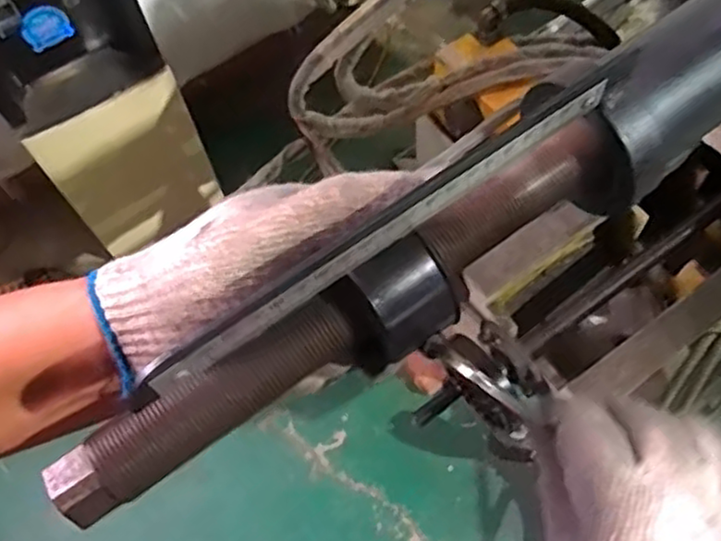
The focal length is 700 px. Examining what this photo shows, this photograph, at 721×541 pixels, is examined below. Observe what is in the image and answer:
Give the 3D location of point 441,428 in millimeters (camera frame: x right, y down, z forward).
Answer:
(176, 345, 1529)

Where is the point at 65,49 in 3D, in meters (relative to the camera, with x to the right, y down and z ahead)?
(-0.524, -0.392, 1.249)

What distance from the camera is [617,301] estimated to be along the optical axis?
3.601 feet

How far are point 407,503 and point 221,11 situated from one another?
4.016 ft

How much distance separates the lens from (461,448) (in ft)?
4.929

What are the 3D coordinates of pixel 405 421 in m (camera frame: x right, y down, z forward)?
(0.099, 0.334, 1.551)

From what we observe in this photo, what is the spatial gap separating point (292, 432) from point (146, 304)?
1.303m

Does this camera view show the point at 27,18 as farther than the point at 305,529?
No

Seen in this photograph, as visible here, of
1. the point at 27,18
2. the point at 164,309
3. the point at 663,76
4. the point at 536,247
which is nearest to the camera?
the point at 164,309

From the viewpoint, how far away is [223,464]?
1512 mm

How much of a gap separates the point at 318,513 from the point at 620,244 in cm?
82.3

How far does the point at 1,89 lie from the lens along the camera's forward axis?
1184mm

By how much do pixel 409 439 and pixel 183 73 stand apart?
3.510 ft

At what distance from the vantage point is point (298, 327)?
284mm

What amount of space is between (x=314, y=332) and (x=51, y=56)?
3.836 feet

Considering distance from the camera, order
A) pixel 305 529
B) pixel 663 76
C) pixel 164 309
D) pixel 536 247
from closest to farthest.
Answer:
1. pixel 164 309
2. pixel 663 76
3. pixel 536 247
4. pixel 305 529

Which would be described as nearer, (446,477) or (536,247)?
(536,247)

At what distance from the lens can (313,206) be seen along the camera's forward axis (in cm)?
26.6

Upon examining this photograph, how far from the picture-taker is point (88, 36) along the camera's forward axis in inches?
49.75

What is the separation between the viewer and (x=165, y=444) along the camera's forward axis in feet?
0.893

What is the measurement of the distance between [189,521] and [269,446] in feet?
0.724

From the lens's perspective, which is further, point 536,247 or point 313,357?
point 536,247

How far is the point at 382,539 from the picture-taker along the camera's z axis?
1.434 metres
